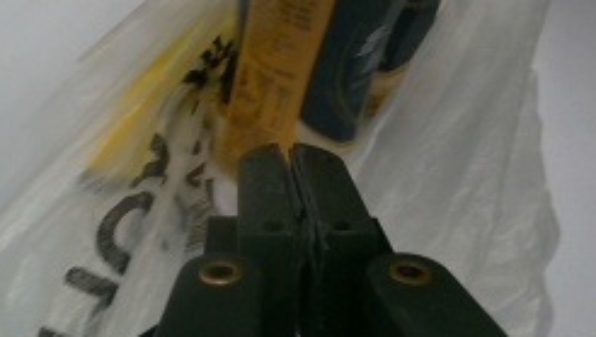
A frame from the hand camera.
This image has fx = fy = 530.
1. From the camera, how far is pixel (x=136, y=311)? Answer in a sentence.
The distance from the camera to pixel (x=136, y=311) is 17.9 cm.
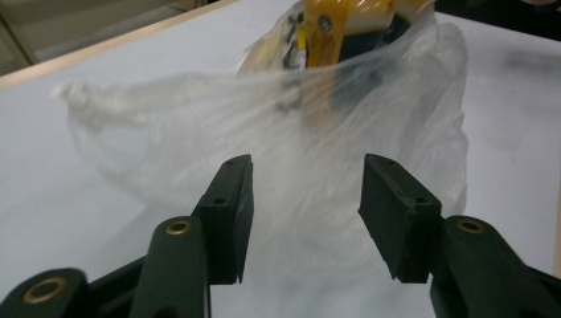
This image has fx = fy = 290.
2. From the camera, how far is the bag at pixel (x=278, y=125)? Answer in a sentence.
The distance from the camera to the bag at pixel (x=278, y=125) is 27.0 cm.
